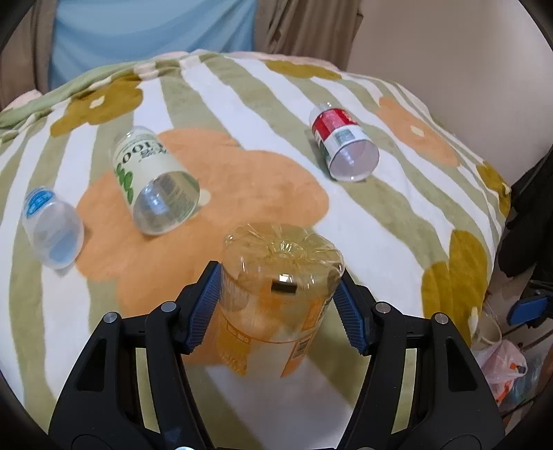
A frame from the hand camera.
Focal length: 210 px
Operator: If you stretched a string from the surface at (450, 228) straight to the surface at (255, 275), how long would it be?
Robot: 29 cm
Operator: If you stretched a string from the surface at (327, 262) straight to the surface at (362, 43), how long would it be?
Robot: 132 cm
Operator: If you stretched a string from the surface at (222, 333) straight to the surface at (274, 72), how long would it be?
Robot: 54 cm
Operator: Between the surface at (373, 318) and the surface at (362, 43), how much farther out is the latter?
Robot: 78 cm
